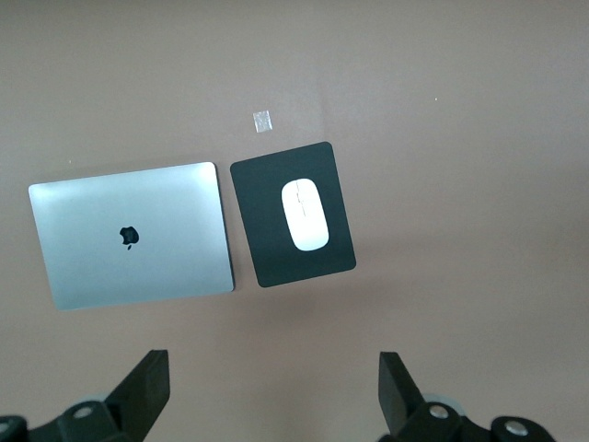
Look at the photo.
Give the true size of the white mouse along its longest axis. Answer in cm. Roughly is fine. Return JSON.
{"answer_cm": 11}
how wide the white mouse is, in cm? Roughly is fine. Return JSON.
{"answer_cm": 6}
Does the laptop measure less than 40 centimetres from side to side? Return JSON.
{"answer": true}
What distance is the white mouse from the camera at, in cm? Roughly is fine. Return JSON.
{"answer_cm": 56}
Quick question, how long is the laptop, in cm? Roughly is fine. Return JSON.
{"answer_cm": 30}
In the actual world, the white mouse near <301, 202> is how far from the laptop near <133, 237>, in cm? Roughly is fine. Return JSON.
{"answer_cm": 27}
